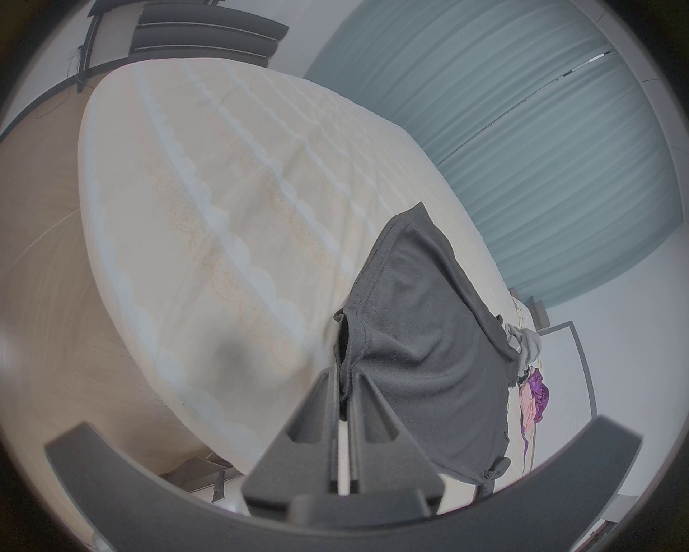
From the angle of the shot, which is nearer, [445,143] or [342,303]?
[342,303]

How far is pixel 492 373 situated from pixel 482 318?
12.4 cm

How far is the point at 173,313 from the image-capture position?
0.081 metres

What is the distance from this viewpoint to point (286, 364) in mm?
109

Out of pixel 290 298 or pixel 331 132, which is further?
pixel 331 132

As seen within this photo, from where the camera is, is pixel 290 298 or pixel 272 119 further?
pixel 272 119

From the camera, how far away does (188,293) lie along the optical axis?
3.49 inches

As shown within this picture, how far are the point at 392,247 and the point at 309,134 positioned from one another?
0.204 m

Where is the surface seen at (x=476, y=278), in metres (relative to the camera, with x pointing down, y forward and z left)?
(0.007, 0.477, -0.389)

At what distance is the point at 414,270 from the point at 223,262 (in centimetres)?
21.4

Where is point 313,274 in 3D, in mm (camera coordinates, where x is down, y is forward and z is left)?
(-1, 147, 24)

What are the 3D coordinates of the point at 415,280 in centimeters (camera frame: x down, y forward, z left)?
(0.5, 22.6, -9.1)

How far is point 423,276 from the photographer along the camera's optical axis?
0.801 feet

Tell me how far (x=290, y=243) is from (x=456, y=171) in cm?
163.6

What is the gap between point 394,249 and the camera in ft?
0.736

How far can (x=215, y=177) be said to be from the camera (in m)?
0.120

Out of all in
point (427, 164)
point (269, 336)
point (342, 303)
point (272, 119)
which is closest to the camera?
point (269, 336)

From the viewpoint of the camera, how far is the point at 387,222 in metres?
0.253

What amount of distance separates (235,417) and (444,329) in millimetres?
245

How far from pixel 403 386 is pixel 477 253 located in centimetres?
71.6

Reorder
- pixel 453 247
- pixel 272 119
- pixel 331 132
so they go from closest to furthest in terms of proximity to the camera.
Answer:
pixel 272 119 < pixel 331 132 < pixel 453 247

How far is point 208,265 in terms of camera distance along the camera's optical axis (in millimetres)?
101

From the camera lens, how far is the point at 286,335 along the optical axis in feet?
0.382
